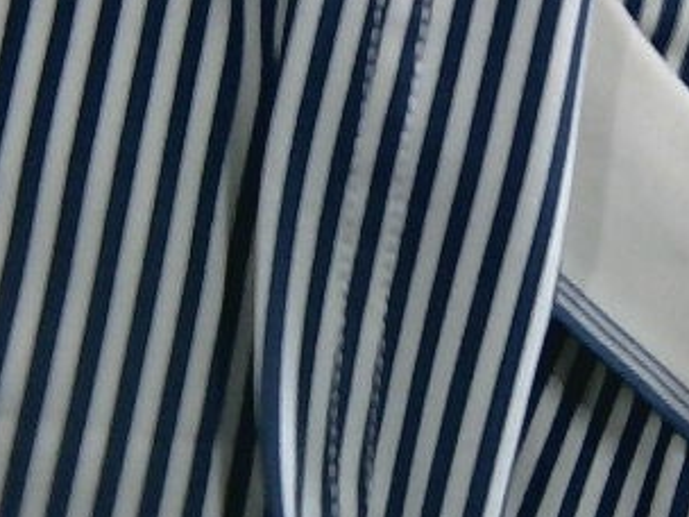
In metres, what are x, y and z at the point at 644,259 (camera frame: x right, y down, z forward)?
(0.047, 0.000, 0.160)

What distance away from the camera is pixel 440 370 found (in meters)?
0.152

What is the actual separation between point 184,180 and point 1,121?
0.086 ft

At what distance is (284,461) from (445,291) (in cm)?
3.3

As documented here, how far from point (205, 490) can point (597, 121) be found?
80 millimetres

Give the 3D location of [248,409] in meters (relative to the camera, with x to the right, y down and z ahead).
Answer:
(-0.014, 0.022, 0.158)

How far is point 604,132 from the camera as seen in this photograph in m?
0.159

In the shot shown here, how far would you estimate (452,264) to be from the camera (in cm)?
15.0

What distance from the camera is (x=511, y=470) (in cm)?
15.9

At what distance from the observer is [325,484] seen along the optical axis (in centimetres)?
15.6

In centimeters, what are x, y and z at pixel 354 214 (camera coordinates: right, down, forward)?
(0.2, -0.6, 15.0)

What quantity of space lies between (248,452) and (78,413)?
0.024m

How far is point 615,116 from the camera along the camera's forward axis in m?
0.159

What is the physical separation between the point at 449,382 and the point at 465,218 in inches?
0.93

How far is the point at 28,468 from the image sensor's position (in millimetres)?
155

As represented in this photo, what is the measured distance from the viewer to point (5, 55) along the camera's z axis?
0.150 m

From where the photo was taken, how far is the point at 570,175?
5.92 inches
